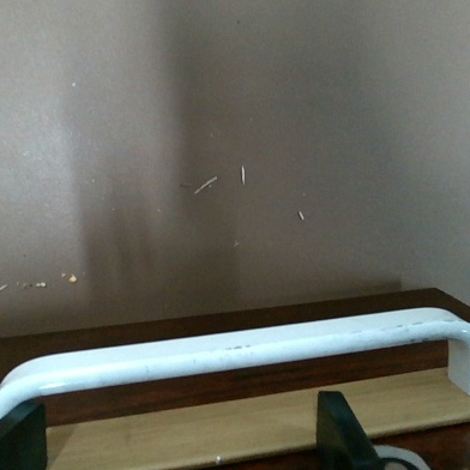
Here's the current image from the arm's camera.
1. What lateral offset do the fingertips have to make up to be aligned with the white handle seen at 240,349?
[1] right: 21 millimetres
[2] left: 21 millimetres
1
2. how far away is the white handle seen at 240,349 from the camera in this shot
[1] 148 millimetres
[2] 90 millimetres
1
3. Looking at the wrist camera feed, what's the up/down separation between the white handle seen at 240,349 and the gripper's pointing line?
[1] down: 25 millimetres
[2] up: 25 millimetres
2
